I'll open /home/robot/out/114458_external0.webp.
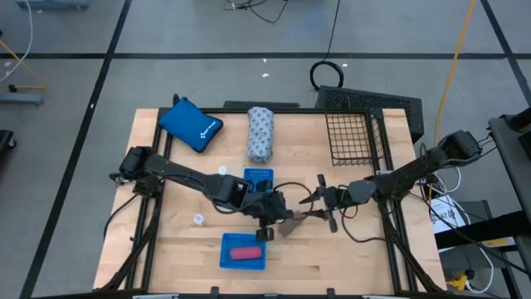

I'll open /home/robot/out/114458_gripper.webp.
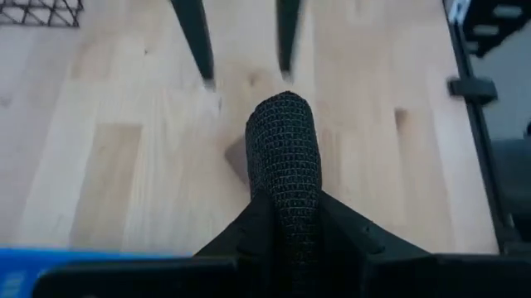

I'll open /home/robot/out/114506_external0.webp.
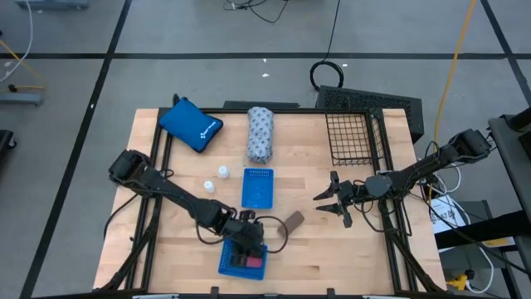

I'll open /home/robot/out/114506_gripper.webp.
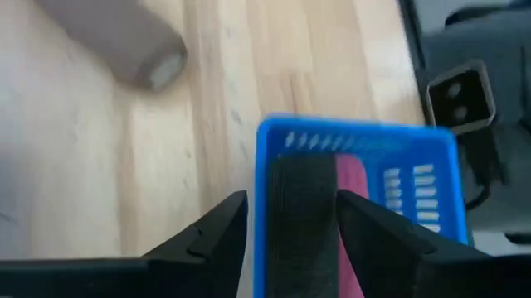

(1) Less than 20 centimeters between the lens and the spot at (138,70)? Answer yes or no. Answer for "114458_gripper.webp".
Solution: no
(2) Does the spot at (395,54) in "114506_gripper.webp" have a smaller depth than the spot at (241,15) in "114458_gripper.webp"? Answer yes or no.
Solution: yes
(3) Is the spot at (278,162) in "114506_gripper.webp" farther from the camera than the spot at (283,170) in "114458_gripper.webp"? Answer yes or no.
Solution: yes
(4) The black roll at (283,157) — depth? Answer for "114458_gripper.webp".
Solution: about 9.8 centimeters
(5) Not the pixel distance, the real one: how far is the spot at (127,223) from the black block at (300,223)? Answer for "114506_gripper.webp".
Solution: about 10.6 centimeters
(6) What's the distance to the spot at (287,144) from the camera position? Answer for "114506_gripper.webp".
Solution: about 14.2 centimeters
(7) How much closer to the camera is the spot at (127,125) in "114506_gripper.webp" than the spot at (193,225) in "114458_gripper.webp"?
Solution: 8.6 centimeters
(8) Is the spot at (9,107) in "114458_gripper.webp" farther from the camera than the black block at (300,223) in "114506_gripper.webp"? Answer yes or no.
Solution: yes
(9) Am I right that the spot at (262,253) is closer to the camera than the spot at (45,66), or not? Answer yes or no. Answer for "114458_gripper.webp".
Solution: yes
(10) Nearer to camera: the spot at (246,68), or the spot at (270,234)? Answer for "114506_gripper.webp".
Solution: the spot at (270,234)
